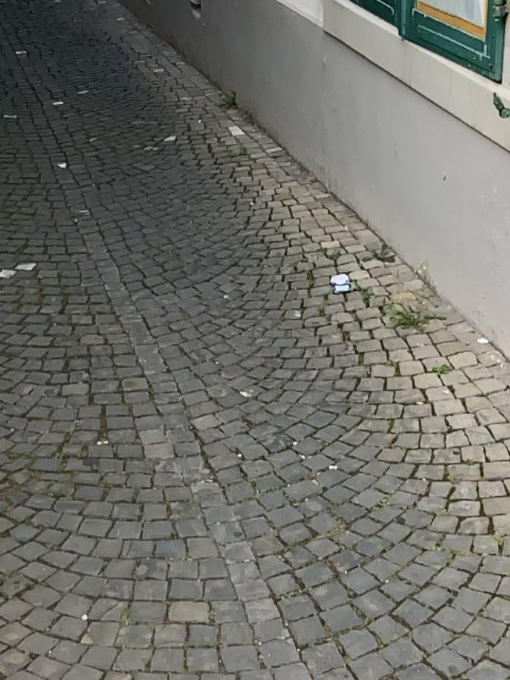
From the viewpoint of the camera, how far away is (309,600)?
2.76 metres

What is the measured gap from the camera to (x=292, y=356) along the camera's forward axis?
12.8ft

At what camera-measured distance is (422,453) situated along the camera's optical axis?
3.29 metres

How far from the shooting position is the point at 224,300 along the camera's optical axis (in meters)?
4.36

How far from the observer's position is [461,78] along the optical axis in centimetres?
375

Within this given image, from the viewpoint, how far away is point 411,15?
4049 millimetres

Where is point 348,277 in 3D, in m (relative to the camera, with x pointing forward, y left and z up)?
(4.41, -0.34, 0.23)

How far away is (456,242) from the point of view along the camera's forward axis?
3991mm

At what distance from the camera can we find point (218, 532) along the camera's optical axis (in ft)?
9.95

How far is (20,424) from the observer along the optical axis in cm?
355
